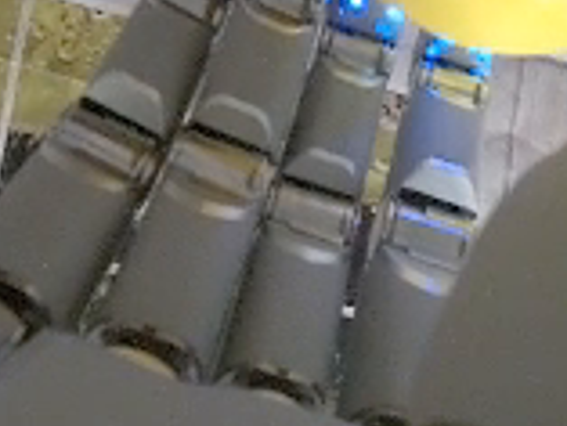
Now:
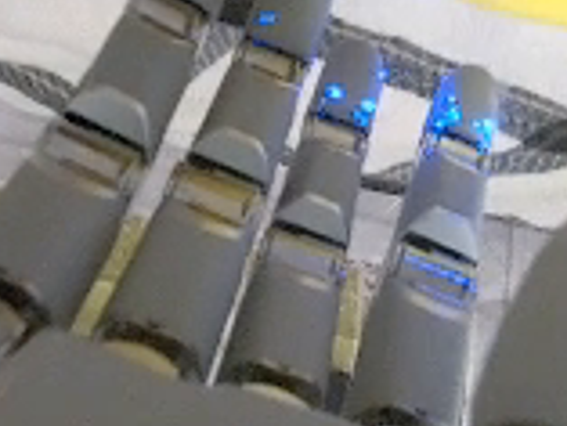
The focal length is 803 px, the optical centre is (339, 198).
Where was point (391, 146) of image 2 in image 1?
out of view
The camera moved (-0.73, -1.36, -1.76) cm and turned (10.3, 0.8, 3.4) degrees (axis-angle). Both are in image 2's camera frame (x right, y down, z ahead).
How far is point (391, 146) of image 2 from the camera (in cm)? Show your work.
Match in image 1: out of view, so can't triangulate
Depth by eye ≈ 39.7 cm
